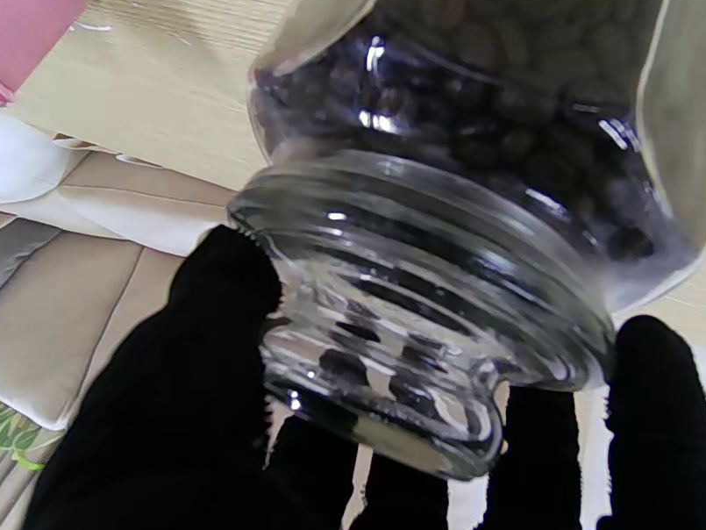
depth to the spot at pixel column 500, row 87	8.9 cm
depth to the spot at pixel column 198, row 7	30.2 cm
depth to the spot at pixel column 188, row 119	46.0 cm
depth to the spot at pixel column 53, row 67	49.6 cm
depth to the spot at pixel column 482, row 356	10.1 cm
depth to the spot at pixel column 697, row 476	8.7 cm
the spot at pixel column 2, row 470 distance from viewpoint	46.2 cm
